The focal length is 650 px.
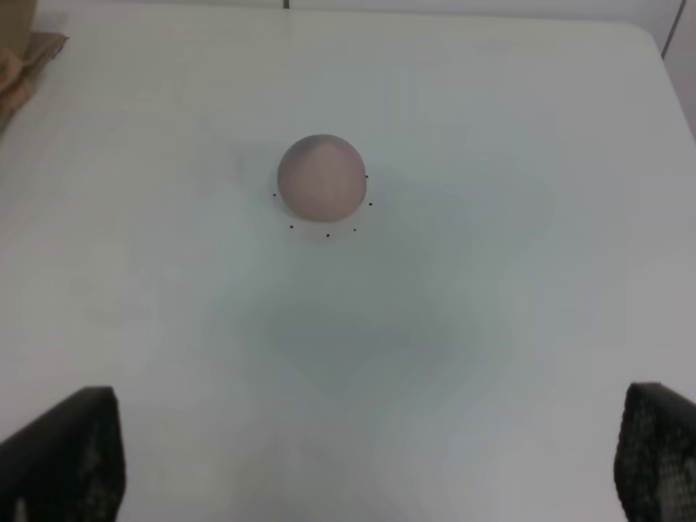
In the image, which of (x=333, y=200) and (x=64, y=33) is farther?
(x=64, y=33)

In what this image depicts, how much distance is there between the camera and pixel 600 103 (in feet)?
1.96

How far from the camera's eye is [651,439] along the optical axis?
10.9cm

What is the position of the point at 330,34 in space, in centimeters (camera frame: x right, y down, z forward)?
(-1.6, -23.6, 67.2)

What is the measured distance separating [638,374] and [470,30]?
1.343ft

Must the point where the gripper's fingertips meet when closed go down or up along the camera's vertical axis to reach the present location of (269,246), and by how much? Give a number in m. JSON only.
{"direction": "up", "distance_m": 0.045}

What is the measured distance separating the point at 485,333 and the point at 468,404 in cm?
5.5

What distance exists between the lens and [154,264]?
471 millimetres

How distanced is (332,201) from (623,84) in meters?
0.33

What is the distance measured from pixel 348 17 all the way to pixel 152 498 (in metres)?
0.52

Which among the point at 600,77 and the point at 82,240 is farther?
the point at 600,77

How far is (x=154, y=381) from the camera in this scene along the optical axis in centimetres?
40.9

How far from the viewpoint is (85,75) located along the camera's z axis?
0.62 metres

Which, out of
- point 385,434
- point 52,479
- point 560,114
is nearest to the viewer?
point 52,479

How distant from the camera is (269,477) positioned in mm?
370

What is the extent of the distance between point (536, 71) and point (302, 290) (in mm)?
342

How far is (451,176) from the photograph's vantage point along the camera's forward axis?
53.4 cm

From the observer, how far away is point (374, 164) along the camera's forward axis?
54.3 centimetres

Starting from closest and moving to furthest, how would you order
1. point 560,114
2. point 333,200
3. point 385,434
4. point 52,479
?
point 52,479 → point 385,434 → point 333,200 → point 560,114

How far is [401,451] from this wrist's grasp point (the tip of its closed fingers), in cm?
27.4

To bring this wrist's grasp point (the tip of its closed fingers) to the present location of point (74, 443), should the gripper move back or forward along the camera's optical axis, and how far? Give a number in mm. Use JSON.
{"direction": "back", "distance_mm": 21}

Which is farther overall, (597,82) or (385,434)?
(597,82)

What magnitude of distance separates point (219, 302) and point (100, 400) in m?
0.34

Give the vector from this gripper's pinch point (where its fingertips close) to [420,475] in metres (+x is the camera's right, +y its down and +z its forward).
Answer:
(0.037, 0.088, 0.252)

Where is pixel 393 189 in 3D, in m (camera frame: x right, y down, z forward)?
(0.038, -0.060, 0.524)

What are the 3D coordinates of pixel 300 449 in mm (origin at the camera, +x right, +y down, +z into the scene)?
(-26, 107, 381)

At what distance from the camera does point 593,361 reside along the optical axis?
0.42 meters
